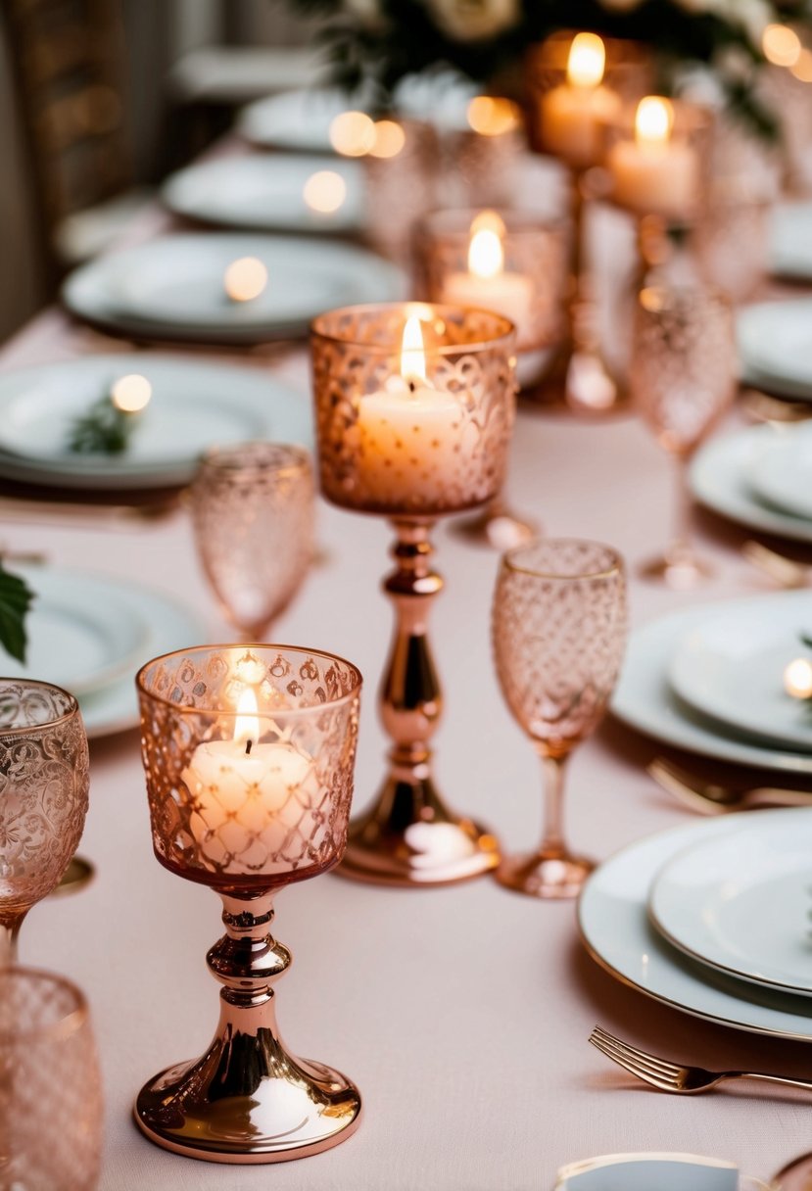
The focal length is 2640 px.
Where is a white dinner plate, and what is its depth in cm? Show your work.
Location: (200, 294)
Edges: (62, 294), (403, 277)
Size in the image = √((403 - 62)² + (294 - 277)²) = 341 px
Actual size ≈ 25.6 cm
Distance = focal length × actual size / size in the image = 2640 × 25.6 / 341 = 198.2 cm
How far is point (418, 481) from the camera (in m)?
1.126
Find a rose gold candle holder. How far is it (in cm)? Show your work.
Location: (410, 480)
Edges: (410, 304), (415, 885)
Size in the image = √((415 - 410)² + (885 - 304)²) = 581 px
Actual size ≈ 25.1 cm
Distance = focal length × actual size / size in the image = 2640 × 25.1 / 581 = 114.1 cm
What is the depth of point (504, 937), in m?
1.089
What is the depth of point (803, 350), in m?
1.814
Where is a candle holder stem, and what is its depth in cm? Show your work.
Location: (410, 726)
Edges: (407, 522), (414, 882)
Size in the image = √((414 - 407)² + (882 - 522)²) = 360 px
Actual size ≈ 15.9 cm
Distance = focal length × actual size / size in the image = 2640 × 15.9 / 360 = 116.6 cm
